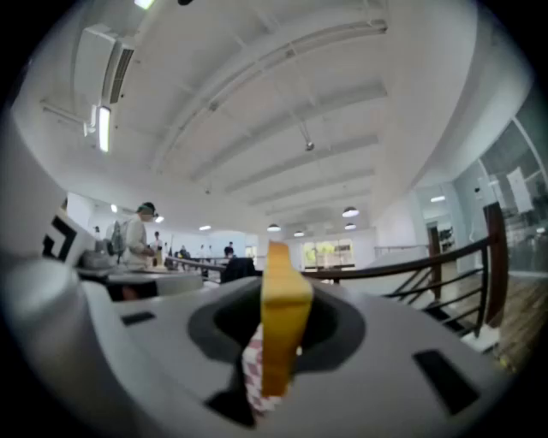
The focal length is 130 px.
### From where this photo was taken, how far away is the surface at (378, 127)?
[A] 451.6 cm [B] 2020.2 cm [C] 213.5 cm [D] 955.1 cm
[C] 213.5 cm

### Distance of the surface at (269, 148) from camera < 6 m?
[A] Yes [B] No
[A] Yes

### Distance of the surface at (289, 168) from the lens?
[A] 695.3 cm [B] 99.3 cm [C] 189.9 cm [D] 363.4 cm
[D] 363.4 cm

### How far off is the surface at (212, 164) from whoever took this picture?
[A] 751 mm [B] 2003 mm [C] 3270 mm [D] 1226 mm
[C] 3270 mm

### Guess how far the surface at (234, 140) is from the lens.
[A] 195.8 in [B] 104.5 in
[B] 104.5 in

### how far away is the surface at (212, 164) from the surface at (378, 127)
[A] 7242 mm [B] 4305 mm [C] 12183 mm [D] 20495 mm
[B] 4305 mm

